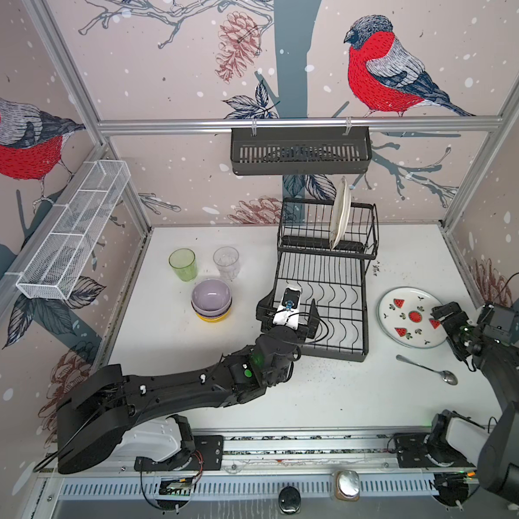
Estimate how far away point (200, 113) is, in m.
0.94
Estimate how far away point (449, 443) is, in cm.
63.6
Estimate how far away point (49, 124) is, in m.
0.79
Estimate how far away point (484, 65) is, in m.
0.85
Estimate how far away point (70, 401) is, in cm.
45.1
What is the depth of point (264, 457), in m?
0.75
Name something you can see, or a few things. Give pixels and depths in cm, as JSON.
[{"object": "clear glass cup", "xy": [226, 258], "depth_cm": 108.5}, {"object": "green glass cup", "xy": [182, 261], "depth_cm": 102.7}, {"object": "lilac ceramic bowl", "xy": [212, 298], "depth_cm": 95.2}, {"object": "cream plate", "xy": [340, 218], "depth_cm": 76.6}, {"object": "silver metal spoon", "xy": [449, 377], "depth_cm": 86.7}, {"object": "silver round button", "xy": [345, 480], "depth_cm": 62.3}]
